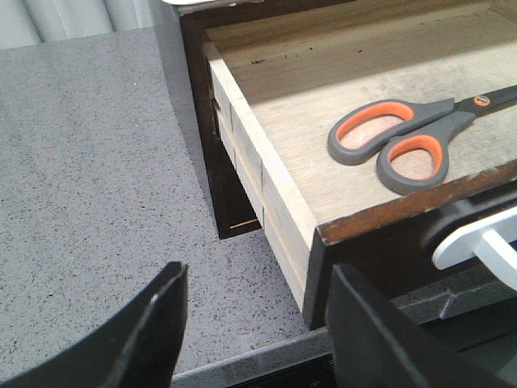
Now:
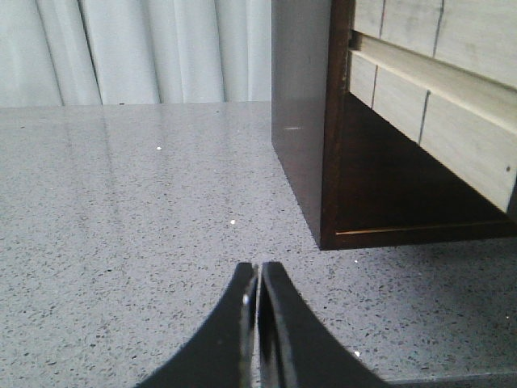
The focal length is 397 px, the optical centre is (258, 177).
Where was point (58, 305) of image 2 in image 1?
[19, 339]
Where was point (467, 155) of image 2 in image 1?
[284, 268]
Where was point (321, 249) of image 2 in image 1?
[220, 238]
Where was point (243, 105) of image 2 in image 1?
[134, 37]
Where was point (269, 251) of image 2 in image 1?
[180, 249]
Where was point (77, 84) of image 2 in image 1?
out of view
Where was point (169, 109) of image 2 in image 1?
[54, 53]
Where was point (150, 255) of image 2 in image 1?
[81, 272]
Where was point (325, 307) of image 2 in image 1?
[225, 297]
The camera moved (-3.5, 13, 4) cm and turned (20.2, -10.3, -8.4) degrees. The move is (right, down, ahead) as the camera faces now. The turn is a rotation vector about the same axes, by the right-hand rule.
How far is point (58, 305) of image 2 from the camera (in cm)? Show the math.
Match in image 1: (19, 339)
Lens distortion: small
With the camera's turn undone = (19, 339) rotated by (-20.2, 10.3, 8.4) degrees = (36, 468)
Shift in y = 468 − 305 = 163 px
Pixels from centre = 468 − 177 = 291 px
Depth = (focal length × move down − pixels from centre × move ahead) / shift = (397 × 13 − 291 × 4) / 163 = (5161 − 1164) / 163 = 3997 / 163 = 24.5 cm
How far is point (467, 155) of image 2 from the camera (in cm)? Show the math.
Match in image 1: (284, 268)
Lens distortion: small
With the camera's turn undone = (284, 268) rotated by (-20.2, 10.3, 8.4) degrees = (340, 451)
Shift in y = 451 − 155 = 296 px
Pixels from centre = 451 − 177 = 274 px
Depth = (focal length × move down − pixels from centre × move ahead) / shift = (397 × 13 − 274 × 4) / 296 = (5161 − 1096) / 296 = 4065 / 296 = 13.7 cm
